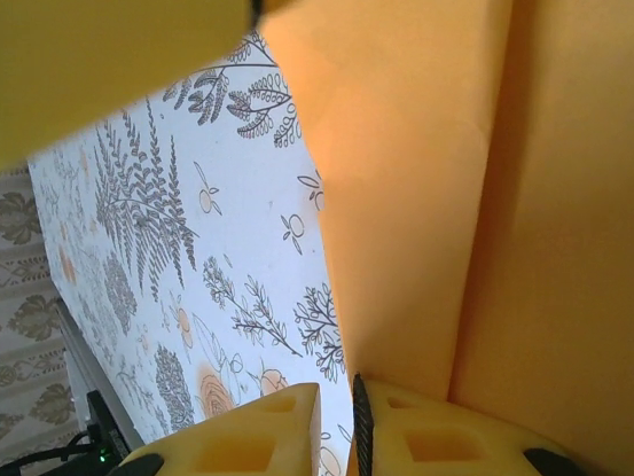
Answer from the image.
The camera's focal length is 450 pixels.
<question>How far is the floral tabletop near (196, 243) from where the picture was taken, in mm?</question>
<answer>164</answer>
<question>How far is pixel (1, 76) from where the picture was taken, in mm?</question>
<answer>43</answer>
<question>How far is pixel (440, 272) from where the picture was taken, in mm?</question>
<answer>73</answer>
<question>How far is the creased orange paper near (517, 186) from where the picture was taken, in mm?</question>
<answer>60</answer>
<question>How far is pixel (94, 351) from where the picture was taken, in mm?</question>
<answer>421</answer>
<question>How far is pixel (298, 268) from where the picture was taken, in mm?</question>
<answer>112</answer>
